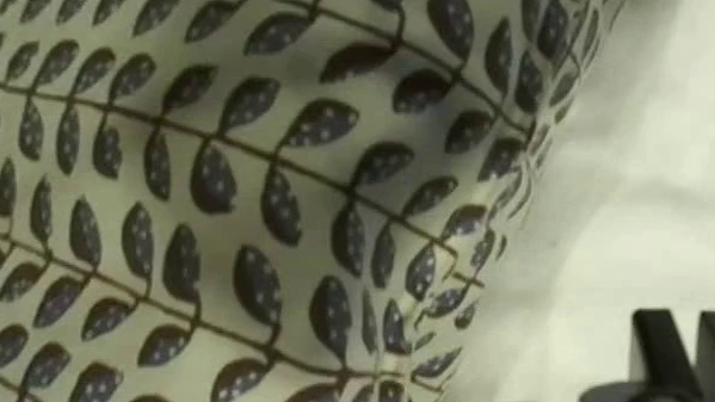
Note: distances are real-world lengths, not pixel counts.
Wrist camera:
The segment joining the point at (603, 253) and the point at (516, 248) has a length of 0.037 m.
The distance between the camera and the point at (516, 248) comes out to 0.366 m.
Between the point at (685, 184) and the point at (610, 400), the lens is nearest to the point at (610, 400).
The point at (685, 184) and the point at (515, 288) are 0.084 m apart.
